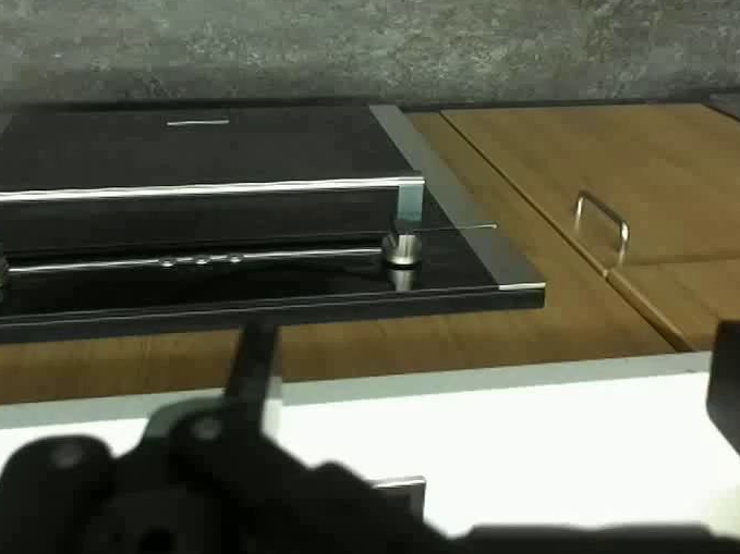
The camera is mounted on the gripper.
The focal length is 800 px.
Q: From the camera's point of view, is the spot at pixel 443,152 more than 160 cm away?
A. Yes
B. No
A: B. No
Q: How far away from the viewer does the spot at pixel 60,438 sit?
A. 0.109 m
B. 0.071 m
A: A. 0.109 m
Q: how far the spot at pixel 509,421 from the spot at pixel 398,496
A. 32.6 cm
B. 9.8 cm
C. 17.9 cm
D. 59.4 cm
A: B. 9.8 cm
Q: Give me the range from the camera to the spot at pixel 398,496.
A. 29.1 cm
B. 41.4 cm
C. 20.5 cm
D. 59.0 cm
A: D. 59.0 cm
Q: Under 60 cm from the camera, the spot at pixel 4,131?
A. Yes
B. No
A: B. No
